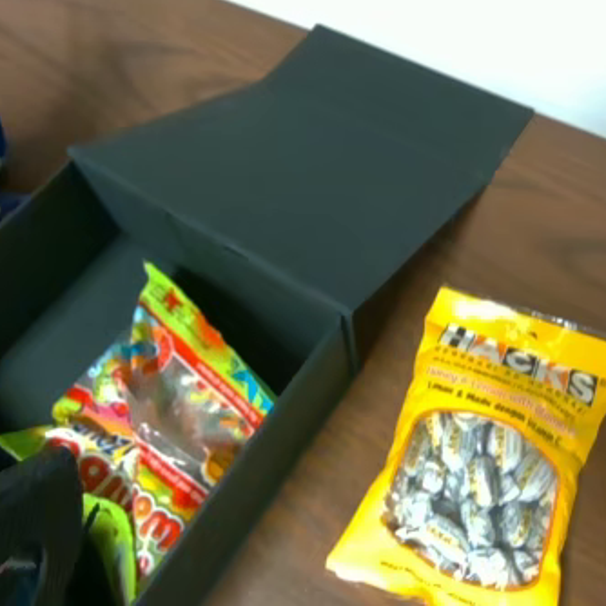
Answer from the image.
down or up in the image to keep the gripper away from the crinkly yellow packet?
up

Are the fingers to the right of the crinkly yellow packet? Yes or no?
no

